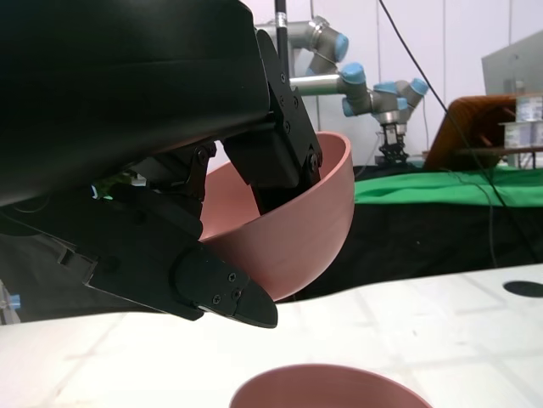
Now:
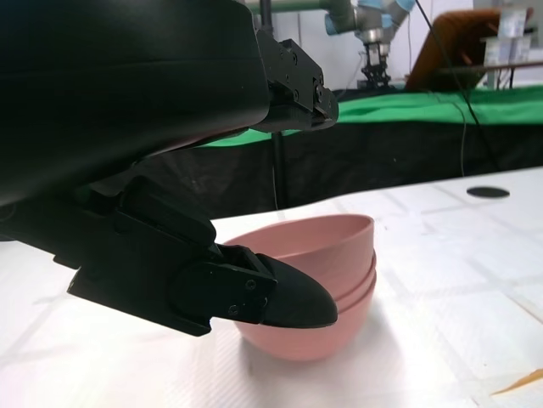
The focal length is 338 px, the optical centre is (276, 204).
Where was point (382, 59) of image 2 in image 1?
[399, 138]
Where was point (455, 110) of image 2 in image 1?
[479, 192]
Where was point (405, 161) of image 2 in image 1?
[430, 244]
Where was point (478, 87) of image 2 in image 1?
[498, 166]
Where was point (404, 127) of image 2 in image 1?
[426, 208]
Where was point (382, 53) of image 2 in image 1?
[399, 132]
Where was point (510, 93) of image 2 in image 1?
[534, 174]
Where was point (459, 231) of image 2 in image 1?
[501, 340]
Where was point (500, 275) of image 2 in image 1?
out of view
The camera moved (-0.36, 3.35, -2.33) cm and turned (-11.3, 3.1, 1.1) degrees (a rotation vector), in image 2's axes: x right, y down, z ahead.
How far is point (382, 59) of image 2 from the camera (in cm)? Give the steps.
In image 1: (399, 138)
Lens distortion: small
Without the rotation = (399, 138) rotated by (11.3, -3.1, -1.1) degrees = (383, 65)
Shift in y = 65 - 59 = 6 px, too small to triangulate
Depth: about 111.4 cm
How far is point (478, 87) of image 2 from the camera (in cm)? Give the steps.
In image 1: (498, 166)
Lens distortion: small
Without the rotation = (498, 166) rotated by (11.3, -3.1, -1.1) degrees = (480, 94)
Shift in y = 94 - 87 = 7 px, too small to triangulate
Depth: about 91.6 cm
